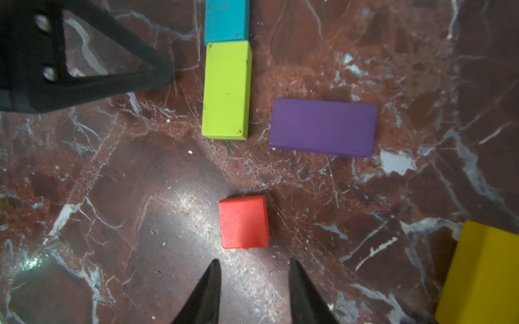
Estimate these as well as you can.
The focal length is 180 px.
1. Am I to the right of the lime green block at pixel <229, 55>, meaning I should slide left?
Yes.
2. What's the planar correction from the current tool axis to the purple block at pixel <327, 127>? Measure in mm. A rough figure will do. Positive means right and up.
(44, 56)
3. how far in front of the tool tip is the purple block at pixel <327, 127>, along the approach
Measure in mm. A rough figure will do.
45
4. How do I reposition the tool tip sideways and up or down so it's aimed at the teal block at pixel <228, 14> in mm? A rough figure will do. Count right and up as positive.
(-18, 117)
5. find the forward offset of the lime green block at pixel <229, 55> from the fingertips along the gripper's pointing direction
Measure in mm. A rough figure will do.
77
